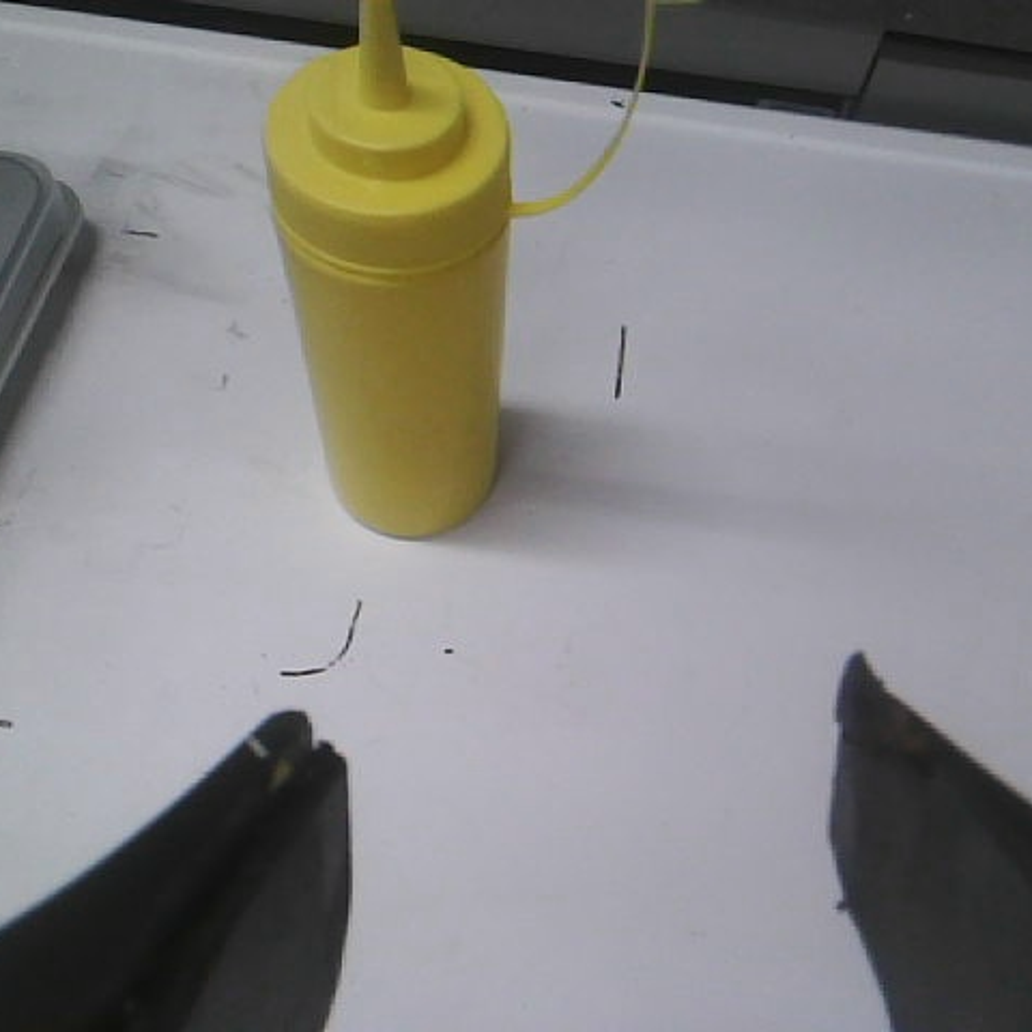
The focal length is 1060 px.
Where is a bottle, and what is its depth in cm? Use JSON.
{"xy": [385, 138], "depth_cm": 24.7}
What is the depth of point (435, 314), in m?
0.279
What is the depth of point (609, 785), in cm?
34.6
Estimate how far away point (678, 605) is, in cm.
38.2
